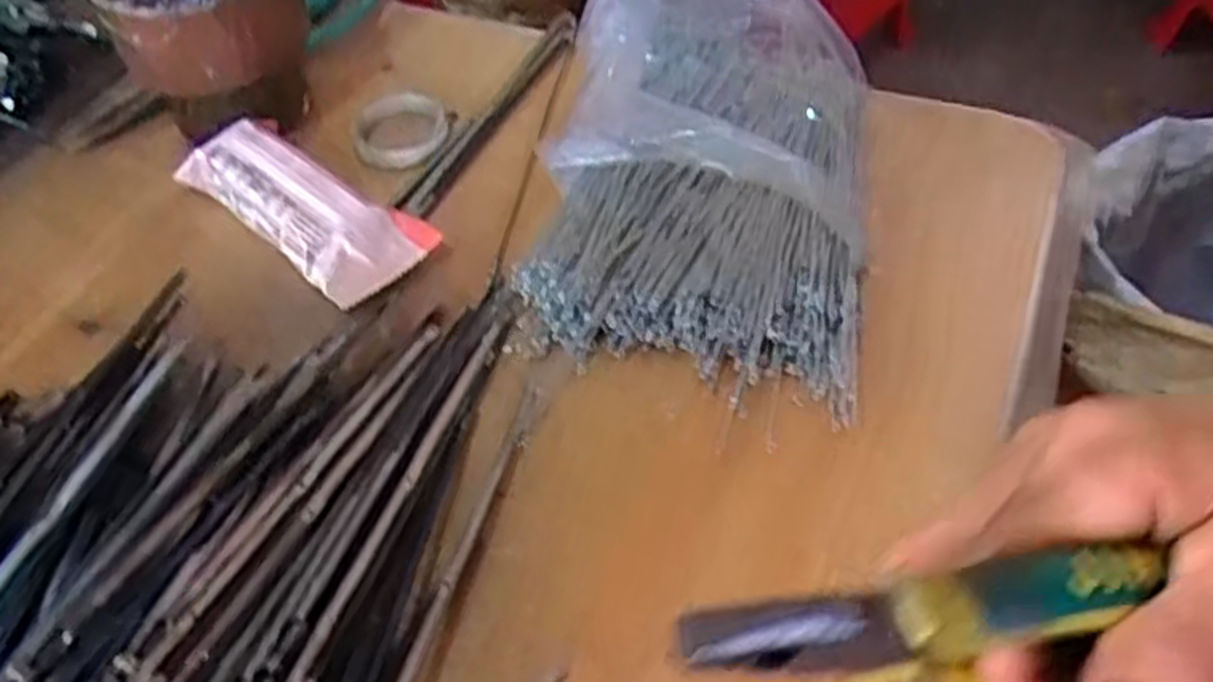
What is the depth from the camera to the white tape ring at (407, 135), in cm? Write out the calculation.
Opposite edges: (353, 129), (450, 129)
Real size parallel to the image plane ≈ 4.7 cm
Size in the image = 450 − 353 = 97 px
Focal length ≈ 970 px
Distance from the camera = focal length × real size ÷ size in the image = 970 × 4.7 ÷ 97 = 47.0 cm
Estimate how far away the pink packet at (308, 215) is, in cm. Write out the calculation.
Opposite edges: (216, 135), (400, 277)
Real size parallel to the image plane ≈ 10.1 cm
Size in the image = √((400 − 216)² + (277 − 135)²) = 232 px
Distance from the camera = focal length × real size ÷ size in the image = 970 × 10.1 ÷ 232 = 42.2 cm
